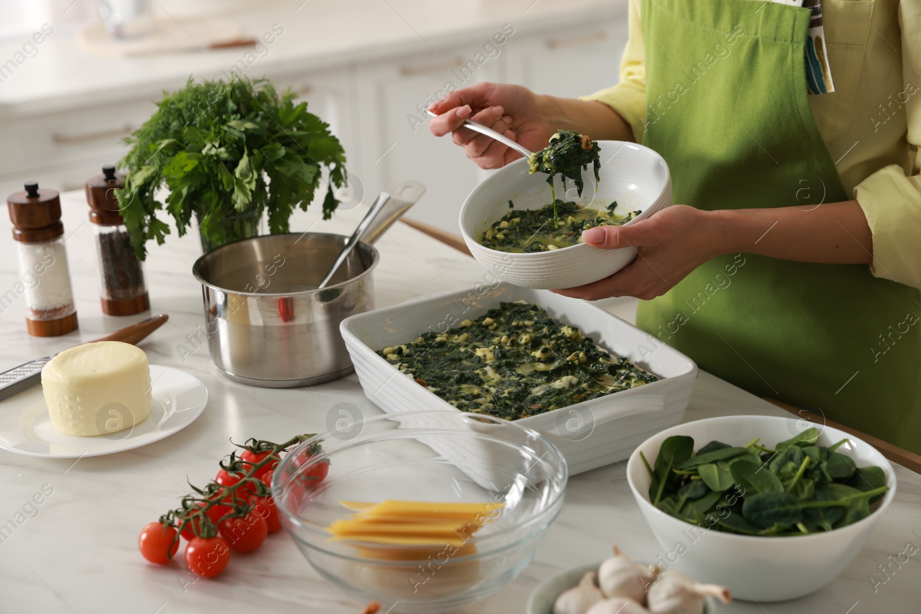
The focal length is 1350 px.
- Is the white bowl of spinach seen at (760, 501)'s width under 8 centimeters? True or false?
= False
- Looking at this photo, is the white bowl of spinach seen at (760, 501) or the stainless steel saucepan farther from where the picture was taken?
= stainless steel saucepan
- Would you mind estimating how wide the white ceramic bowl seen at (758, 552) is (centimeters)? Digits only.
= 17.4
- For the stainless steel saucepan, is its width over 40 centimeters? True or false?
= False
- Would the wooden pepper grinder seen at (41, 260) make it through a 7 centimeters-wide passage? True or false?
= True
